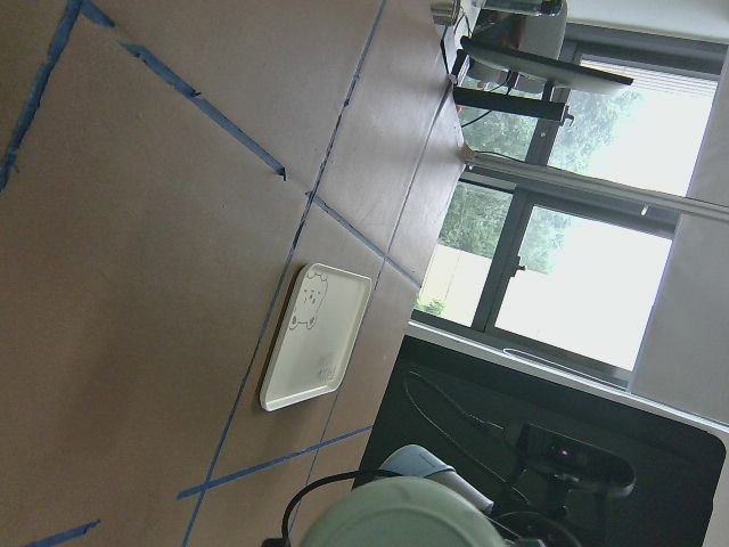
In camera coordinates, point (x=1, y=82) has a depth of 30.5 centimetres.
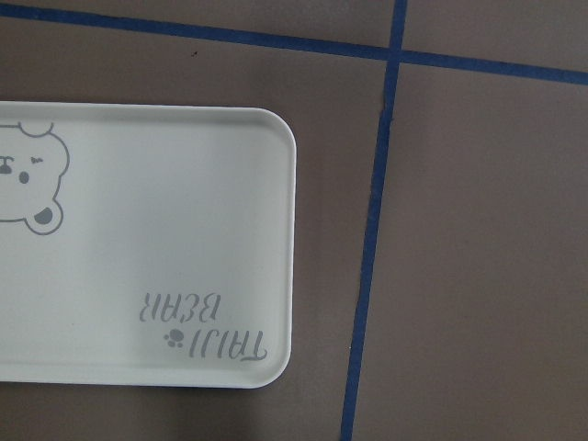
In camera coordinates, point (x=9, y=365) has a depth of 34.9 centimetres.
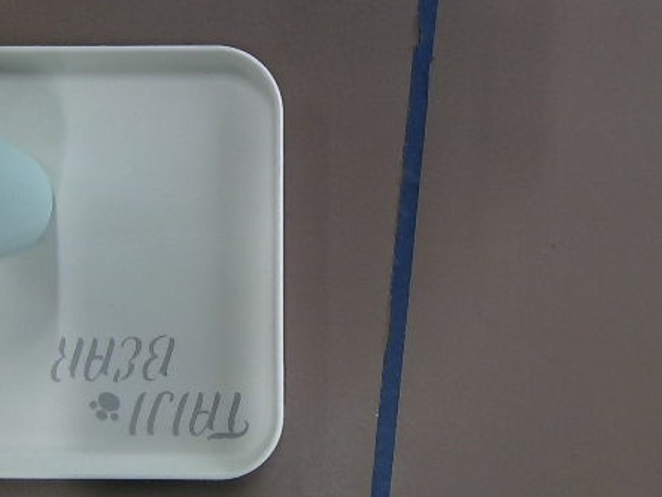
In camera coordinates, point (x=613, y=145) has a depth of 36.4 centimetres.
